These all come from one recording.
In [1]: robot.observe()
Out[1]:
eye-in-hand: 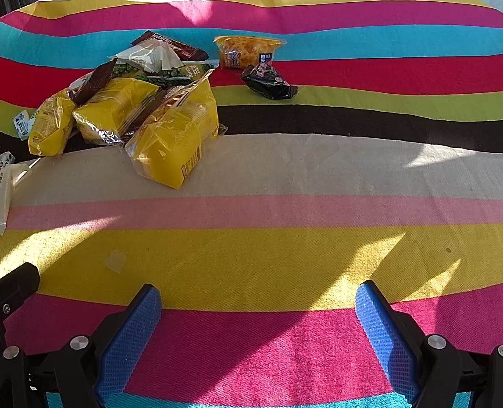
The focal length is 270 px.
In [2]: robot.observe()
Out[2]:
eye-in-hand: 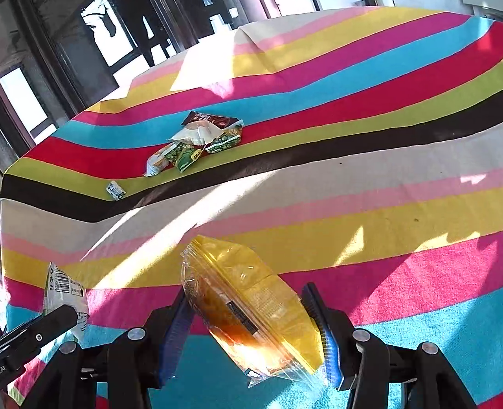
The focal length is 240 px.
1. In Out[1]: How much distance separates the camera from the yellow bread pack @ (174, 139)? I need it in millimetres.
143
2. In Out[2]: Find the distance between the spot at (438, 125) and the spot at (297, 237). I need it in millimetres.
233
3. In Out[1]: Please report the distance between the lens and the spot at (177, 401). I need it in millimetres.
87
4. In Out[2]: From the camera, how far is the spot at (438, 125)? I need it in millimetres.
218
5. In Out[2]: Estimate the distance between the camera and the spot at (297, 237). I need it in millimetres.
180
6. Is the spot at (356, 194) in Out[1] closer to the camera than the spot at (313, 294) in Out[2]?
no
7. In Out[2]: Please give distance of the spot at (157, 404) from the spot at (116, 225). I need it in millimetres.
256
